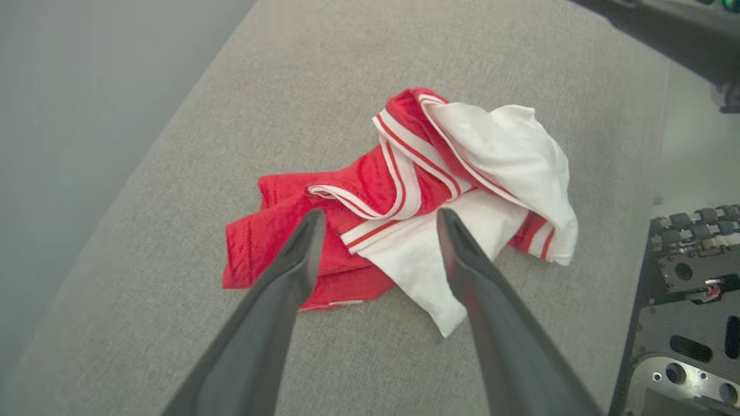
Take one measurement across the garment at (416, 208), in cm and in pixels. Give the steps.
Real size ~ 24.7 cm
Endpoints: (258, 180), (576, 238)
Size in the image = sqrt((576 - 258)**2 + (238 - 180)**2) = 323 px
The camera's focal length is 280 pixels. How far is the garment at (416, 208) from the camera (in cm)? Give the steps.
Depth = focal length * real size / size in the image = 280 * 24.7 / 323 = 21.4 cm
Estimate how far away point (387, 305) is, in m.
0.216
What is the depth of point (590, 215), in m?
0.233
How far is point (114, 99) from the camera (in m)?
0.413
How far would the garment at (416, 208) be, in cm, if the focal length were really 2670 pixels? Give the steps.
Depth = focal length * real size / size in the image = 2670 * 24.7 / 323 = 204.2 cm
